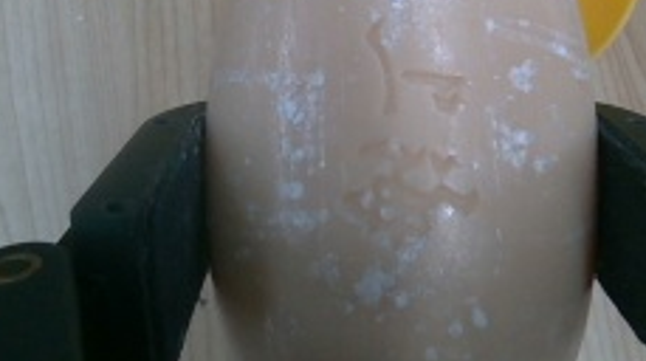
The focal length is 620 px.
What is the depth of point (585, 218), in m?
0.084
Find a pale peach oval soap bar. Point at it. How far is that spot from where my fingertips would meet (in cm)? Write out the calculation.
Where the fingertips would meet: at (394, 150), depth ≈ 11.2 cm
Pale peach oval soap bar: at (401, 131), depth ≈ 7.5 cm
Ahead = object depth - fingertip depth = 7.5 - 11.2 = -3.7 cm
Right of the fingertips ≈ -0.2 cm
Down from the fingertips ≈ -0.5 cm
Total distance = sqrt(ahead^2 + right^2 + down^2) = sqrt((-3.7)^2 + (-0.2)^2 + (-0.5)^2) = 3.7 cm
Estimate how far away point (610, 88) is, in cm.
19.7
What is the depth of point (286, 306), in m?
0.078
